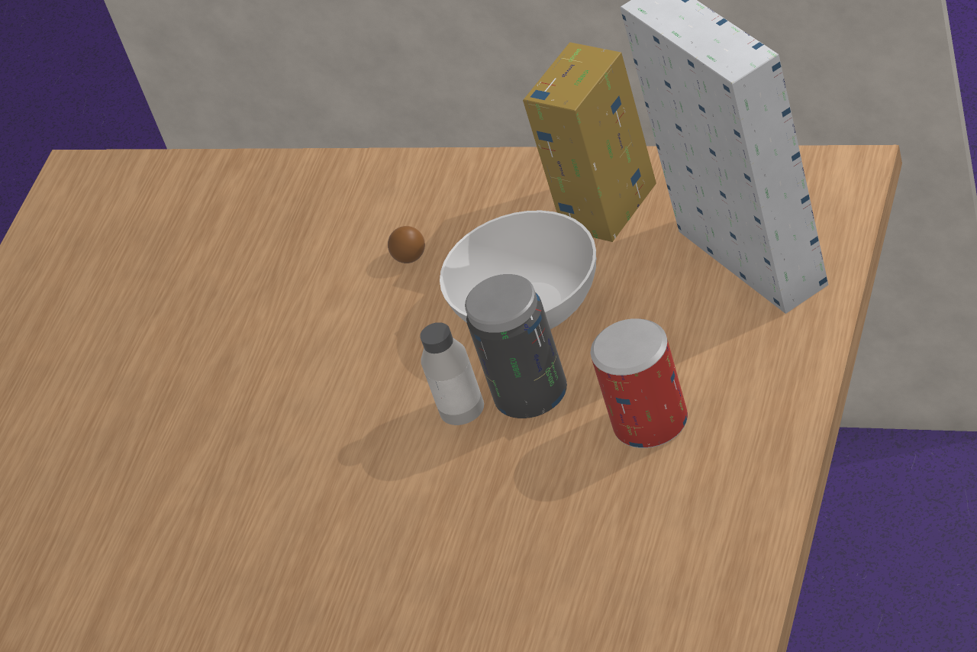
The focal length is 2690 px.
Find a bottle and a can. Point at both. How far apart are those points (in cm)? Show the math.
Bottle: at (449, 376), depth ≈ 262.8 cm
Can: at (639, 382), depth ≈ 252.4 cm
Difference in the image plane ≈ 17.9 cm
Depth difference = 262.8 − 252.4 = 10.4 cm
Total distance = √(difference in the image plane² + depth difference²) = √(17.9² + 10.4²) = 20.7 cm
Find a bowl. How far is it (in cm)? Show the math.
Location: (526, 253)
Edges: (444, 262), (594, 273)
Apparent size = √((594 − 444)² + (273 − 262)²) = 150 px
Actual size ≈ 15.5 cm
Distance = focal length × actual size / apparent size = 2690 × 15.5 / 150 = 278.0 cm
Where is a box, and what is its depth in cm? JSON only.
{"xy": [727, 146], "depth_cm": 256.4}
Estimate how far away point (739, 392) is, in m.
2.614
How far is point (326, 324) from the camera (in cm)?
283.1
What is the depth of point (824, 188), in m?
2.794
